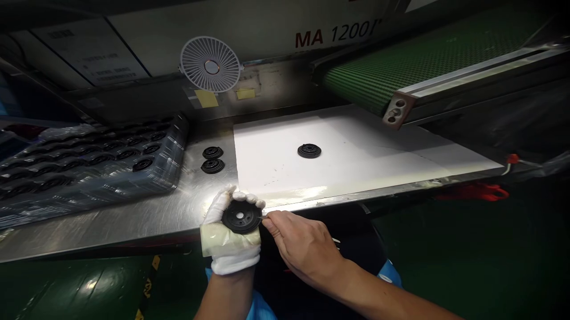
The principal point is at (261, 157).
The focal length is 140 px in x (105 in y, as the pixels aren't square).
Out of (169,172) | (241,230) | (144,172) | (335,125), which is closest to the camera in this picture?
(241,230)

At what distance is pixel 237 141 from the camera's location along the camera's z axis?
1.598 ft

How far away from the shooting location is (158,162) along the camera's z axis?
346 millimetres

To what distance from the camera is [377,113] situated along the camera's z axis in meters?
0.262

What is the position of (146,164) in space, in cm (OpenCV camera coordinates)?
(-28.7, 2.3, 35.0)

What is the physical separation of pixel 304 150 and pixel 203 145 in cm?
34.0

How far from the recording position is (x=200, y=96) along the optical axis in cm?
58.9

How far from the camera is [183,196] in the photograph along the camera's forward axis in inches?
13.34

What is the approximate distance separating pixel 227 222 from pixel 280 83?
2.905 feet

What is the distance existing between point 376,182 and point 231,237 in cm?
31.9

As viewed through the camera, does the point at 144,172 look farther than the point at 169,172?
No

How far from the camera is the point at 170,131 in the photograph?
45.4 cm

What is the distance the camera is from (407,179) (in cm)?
29.8

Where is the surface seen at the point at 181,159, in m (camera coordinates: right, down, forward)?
(-0.249, 0.005, 0.437)

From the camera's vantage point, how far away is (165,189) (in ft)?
1.136

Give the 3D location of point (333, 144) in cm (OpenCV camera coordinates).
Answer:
(21.3, -5.2, 40.7)

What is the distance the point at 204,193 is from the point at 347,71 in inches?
19.86

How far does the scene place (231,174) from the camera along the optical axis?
37.1 centimetres

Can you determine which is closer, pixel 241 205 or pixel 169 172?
pixel 241 205

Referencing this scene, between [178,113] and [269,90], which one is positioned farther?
[269,90]

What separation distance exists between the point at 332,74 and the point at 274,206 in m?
0.445

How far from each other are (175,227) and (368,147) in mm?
527

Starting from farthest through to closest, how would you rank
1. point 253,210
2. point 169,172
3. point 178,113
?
point 178,113 > point 169,172 > point 253,210
